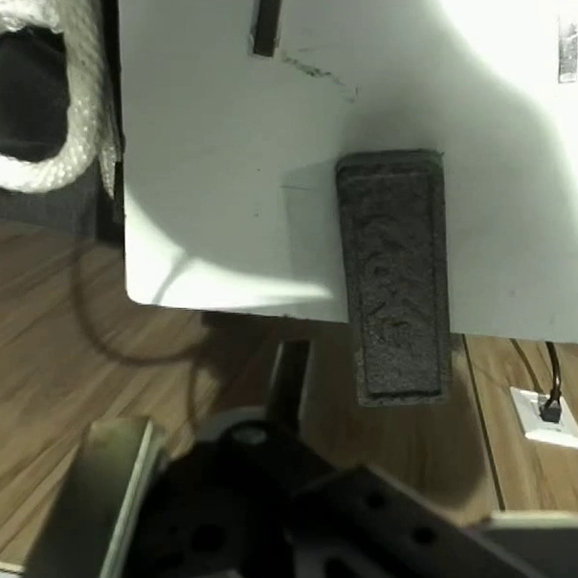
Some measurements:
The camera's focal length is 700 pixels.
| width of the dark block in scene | 0.05 meters |
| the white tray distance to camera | 0.35 meters |
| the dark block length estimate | 0.13 meters |
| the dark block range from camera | 0.33 meters |
